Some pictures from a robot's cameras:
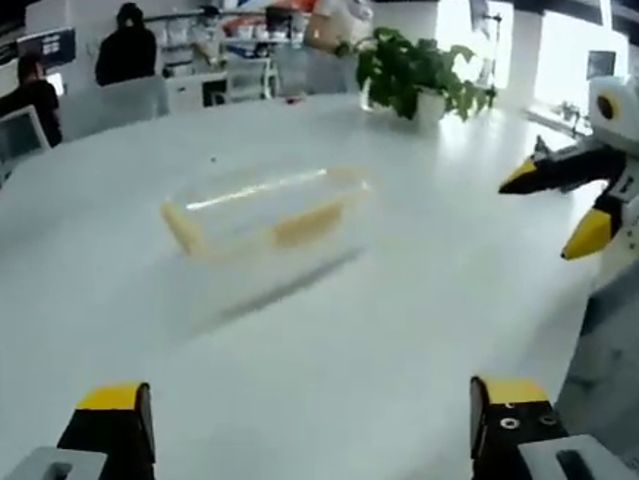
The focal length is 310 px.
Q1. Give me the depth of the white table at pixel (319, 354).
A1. Roughly 0.216 m

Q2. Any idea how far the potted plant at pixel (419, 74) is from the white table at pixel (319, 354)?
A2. Roughly 0.721 m

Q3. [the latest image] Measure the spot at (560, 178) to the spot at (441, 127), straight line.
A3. Roughly 0.733 m

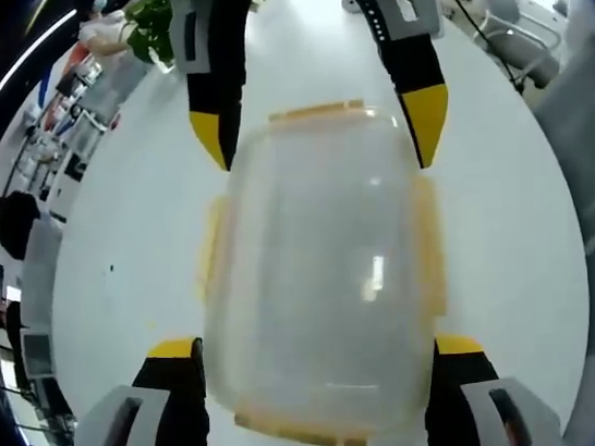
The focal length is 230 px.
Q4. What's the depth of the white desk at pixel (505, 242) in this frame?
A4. Roughly 0.124 m

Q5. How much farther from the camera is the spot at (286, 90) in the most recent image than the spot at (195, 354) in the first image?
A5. 0.063 m

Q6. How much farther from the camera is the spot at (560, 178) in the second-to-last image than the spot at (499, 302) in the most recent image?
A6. 0.128 m

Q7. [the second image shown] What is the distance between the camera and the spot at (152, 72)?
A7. Roughly 0.760 m

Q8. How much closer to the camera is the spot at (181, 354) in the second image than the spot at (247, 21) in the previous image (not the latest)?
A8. 4.208 m

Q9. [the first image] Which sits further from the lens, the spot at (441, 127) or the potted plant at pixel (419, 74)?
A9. The spot at (441, 127)

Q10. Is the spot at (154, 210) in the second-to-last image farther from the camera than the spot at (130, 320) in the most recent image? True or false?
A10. True

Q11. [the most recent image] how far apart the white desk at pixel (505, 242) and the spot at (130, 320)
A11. Roughly 0.406 m

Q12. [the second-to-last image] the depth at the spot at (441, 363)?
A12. Roughly 0.209 m

